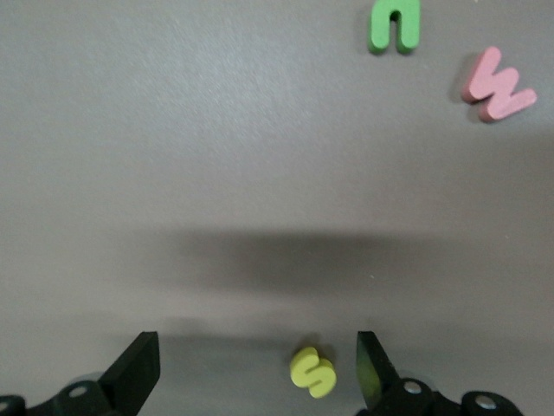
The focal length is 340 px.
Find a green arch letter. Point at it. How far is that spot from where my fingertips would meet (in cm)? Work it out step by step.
Where the fingertips would meet: pixel (258, 338), depth ≈ 16.4 cm
Green arch letter: pixel (377, 36), depth ≈ 15.9 cm
Forward = object depth − fingertip depth = 15.9 − 16.4 = -0.5 cm
Right of the fingertips ≈ 5.7 cm
Down from the fingertips ≈ -14.6 cm
Distance = √(forward² + right² + down²) = √((-0.5)² + 5.7² + (-14.6)²) = 15.7 cm
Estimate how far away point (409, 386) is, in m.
0.104
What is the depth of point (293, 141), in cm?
17.1
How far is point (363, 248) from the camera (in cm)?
17.9
